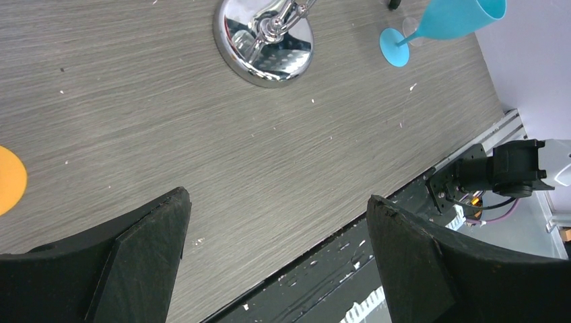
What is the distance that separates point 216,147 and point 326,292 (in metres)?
0.25

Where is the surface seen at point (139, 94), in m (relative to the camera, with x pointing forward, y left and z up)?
(0.329, 0.166, 0.077)

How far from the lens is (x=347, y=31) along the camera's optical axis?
491mm

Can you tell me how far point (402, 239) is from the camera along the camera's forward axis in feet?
0.34

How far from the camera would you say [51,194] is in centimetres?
28.1

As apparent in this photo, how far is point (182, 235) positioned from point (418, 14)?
64.8 centimetres

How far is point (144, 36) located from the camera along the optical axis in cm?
33.9

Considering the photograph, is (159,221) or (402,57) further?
(402,57)

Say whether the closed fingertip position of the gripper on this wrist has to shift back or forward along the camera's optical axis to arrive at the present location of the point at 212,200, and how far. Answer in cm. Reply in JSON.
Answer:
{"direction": "forward", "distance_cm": 20.3}

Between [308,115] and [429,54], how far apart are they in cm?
33.6

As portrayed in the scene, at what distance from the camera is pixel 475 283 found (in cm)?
6.6

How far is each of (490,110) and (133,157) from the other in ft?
2.44

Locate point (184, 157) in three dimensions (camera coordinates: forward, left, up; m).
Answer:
(0.344, 0.119, 0.005)

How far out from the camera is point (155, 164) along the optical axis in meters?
0.33

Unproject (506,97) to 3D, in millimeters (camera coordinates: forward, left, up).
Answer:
(718, -550, 162)

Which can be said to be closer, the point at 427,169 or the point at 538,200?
the point at 427,169

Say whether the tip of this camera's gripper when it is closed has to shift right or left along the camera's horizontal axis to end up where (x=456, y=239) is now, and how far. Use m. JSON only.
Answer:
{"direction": "right", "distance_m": 0.054}

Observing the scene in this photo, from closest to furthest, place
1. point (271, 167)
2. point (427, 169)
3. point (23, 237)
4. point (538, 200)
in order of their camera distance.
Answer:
1. point (23, 237)
2. point (271, 167)
3. point (427, 169)
4. point (538, 200)

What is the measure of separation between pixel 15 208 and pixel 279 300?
0.973 ft

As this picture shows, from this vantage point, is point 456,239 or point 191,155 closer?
point 456,239

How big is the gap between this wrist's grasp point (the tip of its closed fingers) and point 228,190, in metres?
0.22

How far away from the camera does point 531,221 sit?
685 millimetres

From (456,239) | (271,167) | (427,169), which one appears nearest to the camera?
(456,239)

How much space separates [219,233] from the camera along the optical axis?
1.152 feet

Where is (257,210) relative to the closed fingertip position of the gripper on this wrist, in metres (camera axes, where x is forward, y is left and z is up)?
(0.227, 0.033, -0.045)

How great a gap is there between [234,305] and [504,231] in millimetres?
605

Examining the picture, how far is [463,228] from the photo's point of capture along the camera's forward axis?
1.849 feet
